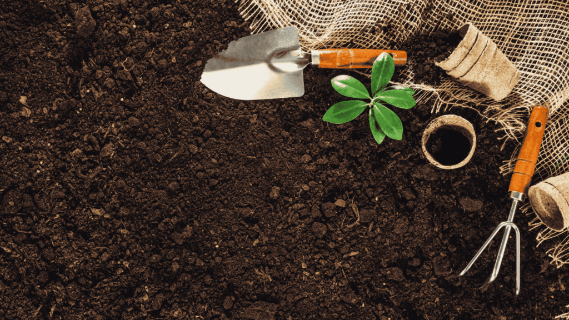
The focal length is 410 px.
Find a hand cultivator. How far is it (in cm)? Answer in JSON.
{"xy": [516, 195], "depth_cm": 52.1}
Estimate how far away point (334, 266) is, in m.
0.551
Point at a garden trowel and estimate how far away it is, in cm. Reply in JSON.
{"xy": [278, 65], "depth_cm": 54.5}
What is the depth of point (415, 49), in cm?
56.5
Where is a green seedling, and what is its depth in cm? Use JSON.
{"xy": [378, 101], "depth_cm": 54.7}
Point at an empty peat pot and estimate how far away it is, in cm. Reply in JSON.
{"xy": [480, 65], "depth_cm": 51.6}
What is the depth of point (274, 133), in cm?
56.1
